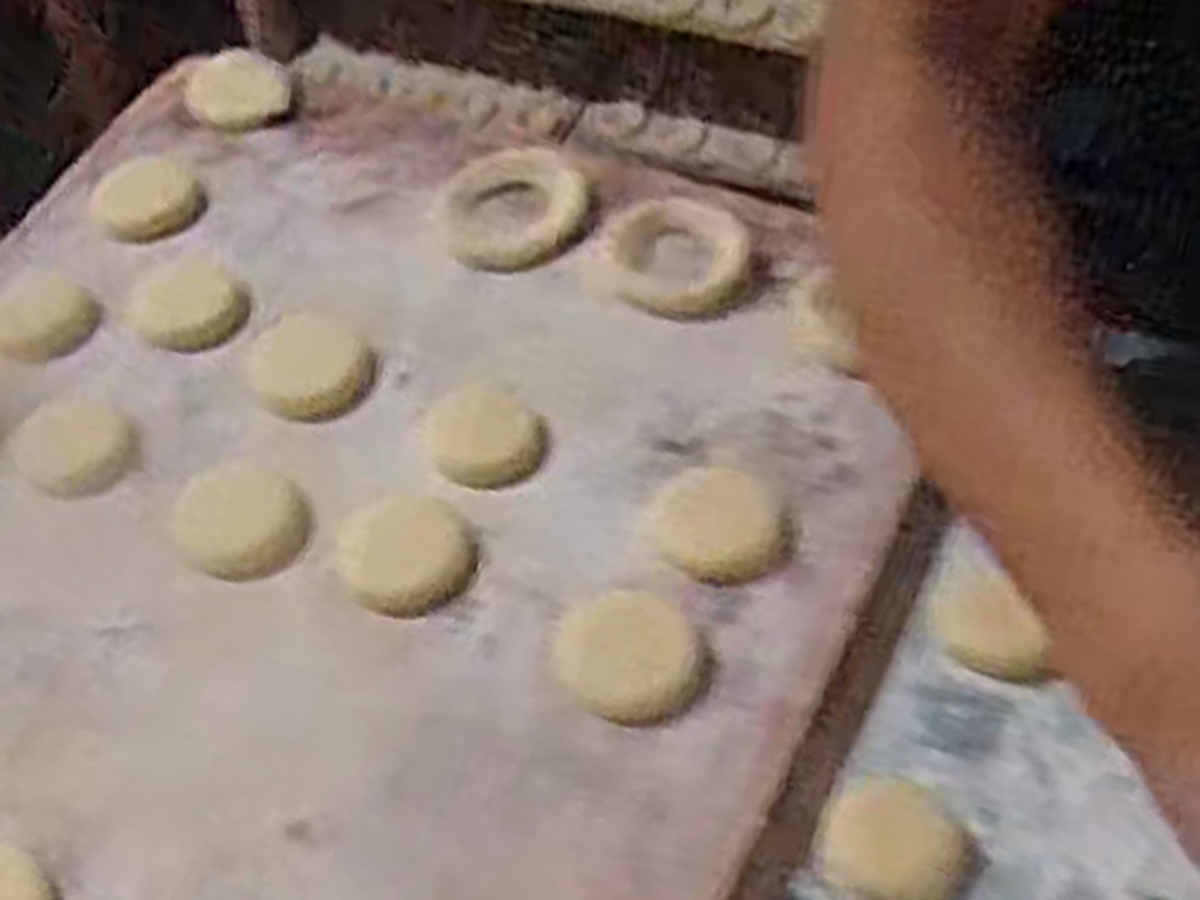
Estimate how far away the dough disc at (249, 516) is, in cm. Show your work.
Edge pixels: (170, 522), (311, 522)
True size ≈ 5.6 cm
Size in pixels = 311 - 170 = 141 px
Focal length ≈ 1370 px
Distance = focal length · true size / size in pixels = 1370 · 5.6 / 141 = 54.4 cm
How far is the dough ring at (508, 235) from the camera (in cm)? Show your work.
Edge pixels: (441, 208), (590, 208)
True size ≈ 6.8 cm
Size in pixels = 590 - 441 = 149 px
Distance = focal length · true size / size in pixels = 1370 · 6.8 / 149 = 62.5 cm
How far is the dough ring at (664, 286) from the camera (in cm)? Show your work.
Edge pixels: (598, 259), (753, 258)
True size ≈ 6.7 cm
Size in pixels = √((753 - 598)² + (259 - 258)²) = 155 px
Distance = focal length · true size / size in pixels = 1370 · 6.7 / 155 = 59.2 cm
